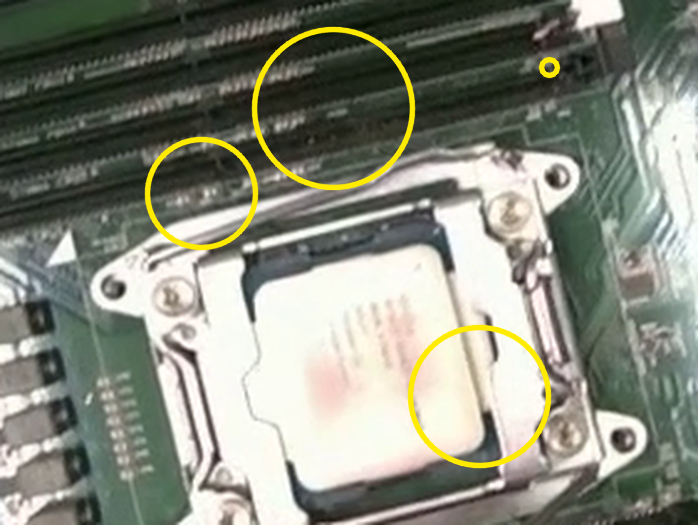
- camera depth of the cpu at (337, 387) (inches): 7.7
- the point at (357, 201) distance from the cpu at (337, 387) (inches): 1.5
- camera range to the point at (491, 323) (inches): 7.7
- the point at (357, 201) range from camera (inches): 7.9
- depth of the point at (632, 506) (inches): 7.9
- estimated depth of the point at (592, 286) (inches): 8.0
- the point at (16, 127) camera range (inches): 8.0
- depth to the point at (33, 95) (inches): 7.9
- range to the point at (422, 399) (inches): 7.7
